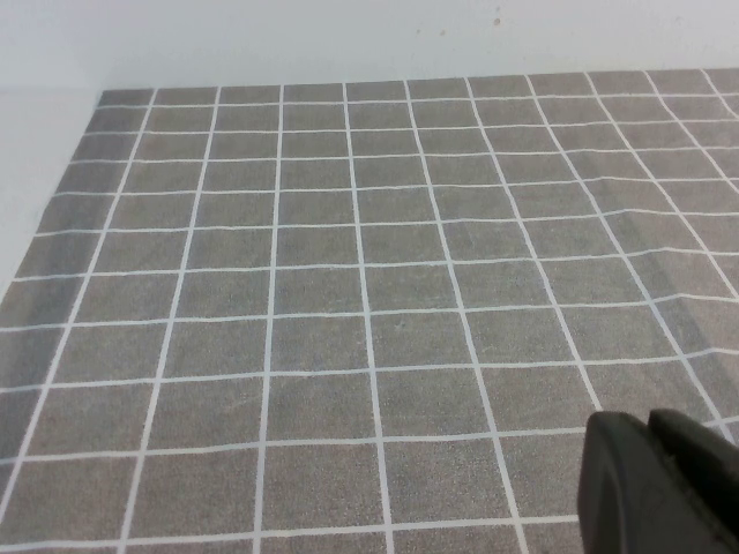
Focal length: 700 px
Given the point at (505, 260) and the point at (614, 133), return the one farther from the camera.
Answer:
the point at (614, 133)
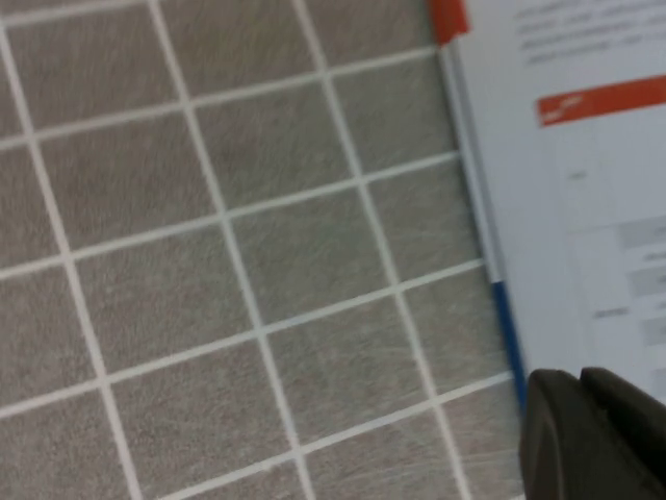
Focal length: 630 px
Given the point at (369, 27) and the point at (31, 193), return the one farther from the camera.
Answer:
the point at (369, 27)
